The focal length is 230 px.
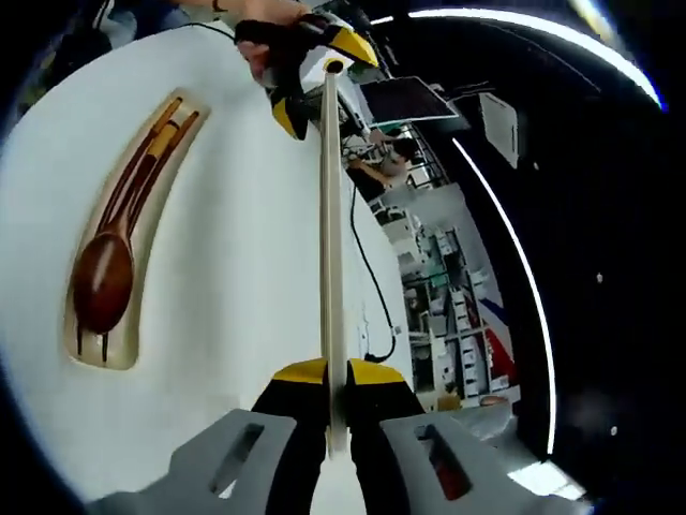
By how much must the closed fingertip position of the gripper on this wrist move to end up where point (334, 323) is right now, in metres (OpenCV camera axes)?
(-0.013, -0.027, -0.033)

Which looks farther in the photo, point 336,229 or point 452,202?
point 452,202

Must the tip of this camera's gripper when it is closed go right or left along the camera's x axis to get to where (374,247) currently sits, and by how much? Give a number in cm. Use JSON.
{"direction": "right", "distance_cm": 10.2}

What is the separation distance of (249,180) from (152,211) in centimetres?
13.5

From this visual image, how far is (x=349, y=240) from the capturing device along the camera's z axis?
0.52m

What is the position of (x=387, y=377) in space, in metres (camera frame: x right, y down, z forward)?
(0.020, 0.050, 0.083)

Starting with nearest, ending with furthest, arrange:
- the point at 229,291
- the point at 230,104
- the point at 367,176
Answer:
the point at 229,291 < the point at 230,104 < the point at 367,176

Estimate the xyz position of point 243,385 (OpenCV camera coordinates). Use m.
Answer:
(-0.083, 0.111, 0.161)

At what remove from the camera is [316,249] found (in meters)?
0.36

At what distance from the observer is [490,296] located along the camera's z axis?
13.837 feet

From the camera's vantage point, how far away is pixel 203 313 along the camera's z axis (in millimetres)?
149

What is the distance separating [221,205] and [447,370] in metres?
3.07

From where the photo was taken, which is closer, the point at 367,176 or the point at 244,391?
the point at 244,391

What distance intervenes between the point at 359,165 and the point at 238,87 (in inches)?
76.16

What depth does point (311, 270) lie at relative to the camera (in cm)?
32.5

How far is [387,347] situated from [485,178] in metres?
4.60

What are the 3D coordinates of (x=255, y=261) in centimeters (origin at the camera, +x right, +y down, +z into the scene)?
(-8.8, 0.3, 22.4)

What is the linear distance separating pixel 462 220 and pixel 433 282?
2.43 meters

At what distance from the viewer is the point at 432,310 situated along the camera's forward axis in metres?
4.58

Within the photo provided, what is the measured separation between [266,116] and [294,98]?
0.19m

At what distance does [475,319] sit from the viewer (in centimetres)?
415.1

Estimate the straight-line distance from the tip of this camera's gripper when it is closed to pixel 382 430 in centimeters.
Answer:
7.7

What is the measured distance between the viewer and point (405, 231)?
328.6 cm

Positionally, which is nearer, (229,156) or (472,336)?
(229,156)

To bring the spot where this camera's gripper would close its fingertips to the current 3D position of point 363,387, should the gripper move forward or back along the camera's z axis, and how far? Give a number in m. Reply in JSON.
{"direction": "back", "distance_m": 0.052}

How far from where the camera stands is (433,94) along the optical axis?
0.51m

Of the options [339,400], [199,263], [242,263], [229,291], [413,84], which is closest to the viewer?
[339,400]
